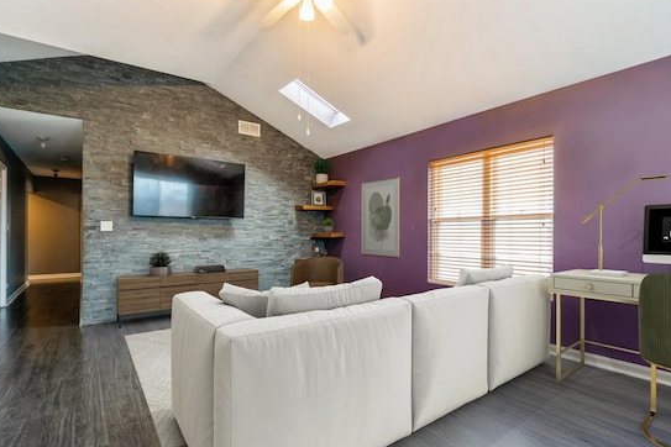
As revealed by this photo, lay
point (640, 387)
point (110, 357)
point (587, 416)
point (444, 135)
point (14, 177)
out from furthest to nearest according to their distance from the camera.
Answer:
point (14, 177) → point (444, 135) → point (110, 357) → point (640, 387) → point (587, 416)

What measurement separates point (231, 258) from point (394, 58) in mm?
3520

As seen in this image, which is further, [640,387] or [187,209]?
[187,209]

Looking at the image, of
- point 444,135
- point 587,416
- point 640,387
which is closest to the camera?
point 587,416

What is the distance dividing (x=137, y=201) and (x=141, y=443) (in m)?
3.30

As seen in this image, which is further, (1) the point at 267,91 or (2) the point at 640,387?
(1) the point at 267,91

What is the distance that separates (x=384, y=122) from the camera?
15.1 feet

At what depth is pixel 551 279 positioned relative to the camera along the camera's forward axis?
2.66m

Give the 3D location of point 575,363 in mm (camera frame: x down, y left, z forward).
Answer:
(1210, -2064, 2906)

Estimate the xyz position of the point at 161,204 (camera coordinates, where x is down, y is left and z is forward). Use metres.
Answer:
(-0.24, 2.27, 4.51)

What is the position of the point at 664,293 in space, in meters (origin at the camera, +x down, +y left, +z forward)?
(0.37, -1.74, 1.80)

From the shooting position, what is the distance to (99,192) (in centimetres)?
427

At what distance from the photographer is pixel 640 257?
2.71 metres

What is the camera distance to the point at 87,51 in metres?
3.74

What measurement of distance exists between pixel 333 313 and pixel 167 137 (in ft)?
13.7

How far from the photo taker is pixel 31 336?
362cm

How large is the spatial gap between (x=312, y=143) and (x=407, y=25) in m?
2.99

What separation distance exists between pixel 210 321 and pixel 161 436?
0.97 metres

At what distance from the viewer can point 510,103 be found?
139 inches

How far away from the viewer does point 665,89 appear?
262 cm

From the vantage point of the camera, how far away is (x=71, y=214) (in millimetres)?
8321

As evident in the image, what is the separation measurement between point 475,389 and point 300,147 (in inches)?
186

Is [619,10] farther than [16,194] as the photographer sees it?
No
